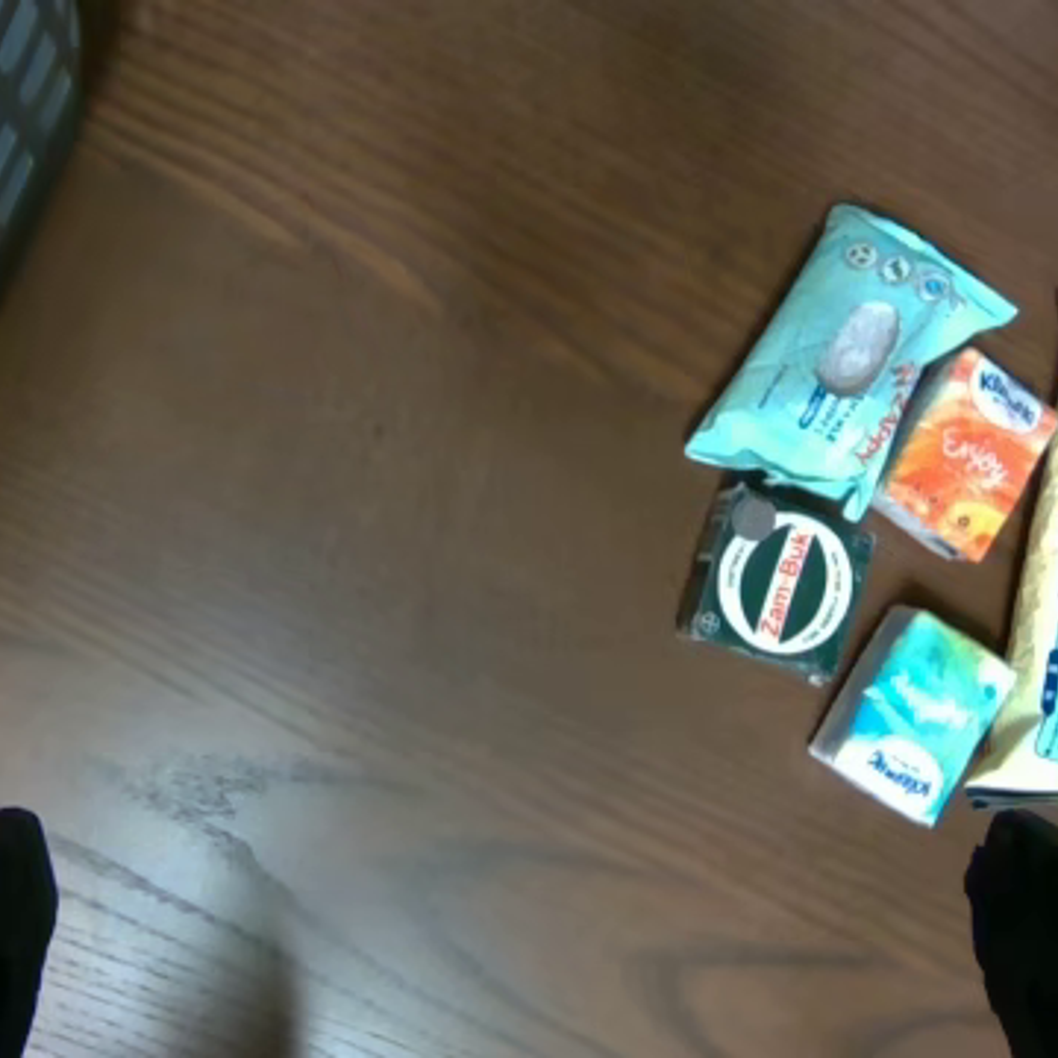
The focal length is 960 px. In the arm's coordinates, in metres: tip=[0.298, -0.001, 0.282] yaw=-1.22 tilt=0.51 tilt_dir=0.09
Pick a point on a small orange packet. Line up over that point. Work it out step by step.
Small orange packet: pixel (983, 427)
Spot straight below the gripper: (396, 638)
Error right in the image ≈ 0.230 m
Error up in the image ≈ 0.088 m
Image right, in the arm's axes = (cos(yaw), sin(yaw)) = (cos(-1.22), sin(-1.22)) = (0.344, -0.939)
Image up, in the arm's axes = (-sin(yaw), cos(yaw)) = (0.939, 0.344)
Move = error right × image right + error up × image up = 0.230 × (0.344, -0.939) + 0.088 × (0.939, 0.344) = (0.162, -0.186) m
New position = tip + move = (0.298, -0.001) + (0.162, -0.186) = (0.460, -0.187) m
Distance to move = √(0.162² + (-0.186)²) = 0.247 m
Already lined up (within 0.02 m)? 0.247 ≥ 0.02, so no
